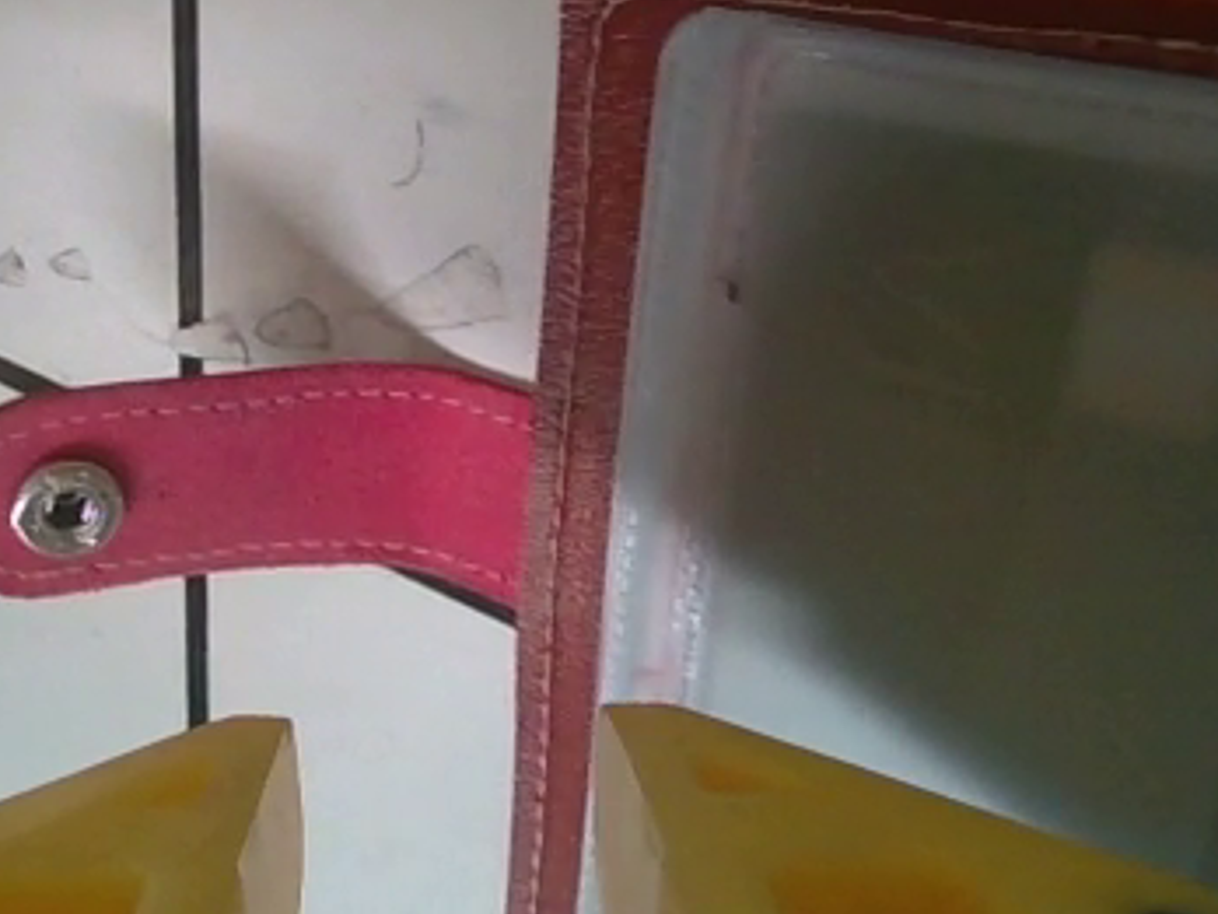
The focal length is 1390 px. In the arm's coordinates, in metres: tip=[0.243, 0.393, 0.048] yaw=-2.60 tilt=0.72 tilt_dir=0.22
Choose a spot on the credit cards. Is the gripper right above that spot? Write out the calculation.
Credit cards: pixel (1083, 435)
Spot straight below the gripper: (655, 628)
Error right in the picture ≈ 0.031 m
Error up in the picture ≈ 0.023 m
Picture right, in the arm's axes = (cos(yaw), sin(yaw)) = (cos(-2.60), sin(-2.60)) = (-0.857, -0.516)
Picture up, in the arm's axes = (-sin(yaw), cos(yaw)) = (0.516, -0.857)
Move = error right × picture right + error up × picture up = 0.031 × (-0.857, -0.516) + 0.023 × (0.516, -0.857) = (-0.015, -0.036) m
New position = tip + move = (0.243, 0.393) + (-0.015, -0.036) = (0.228, 0.357) m
Length of the move = √((-0.015)² + (-0.036)²) = 0.039 m
Lined up (within 0.02 m)? 0.039 ≥ 0.02, so no
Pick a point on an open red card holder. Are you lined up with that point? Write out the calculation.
Open red card holder: pixel (579, 295)
Spot straight below the gripper: (655, 628)
Error right in the picture ≈ -0.009 m
Error up in the picture ≈ 0.026 m
Picture right, in the arm's axes = (cos(yaw), sin(yaw)) = (cos(-2.60), sin(-2.60)) = (-0.857, -0.516)
Picture up, in the arm's axes = (-sin(yaw), cos(yaw)) = (0.516, -0.857)
Move = error right × picture right + error up × picture up = -0.009 × (-0.857, -0.516) + 0.026 × (0.516, -0.857) = (0.021, -0.018) m
New position = tip + move = (0.243, 0.393) + (0.021, -0.018) = (0.264, 0.375) m
Length of the move = √(0.021² + (-0.018)²) = 0.028 m
Lined up (within 0.02 m)? 0.028 ≥ 0.02, so no
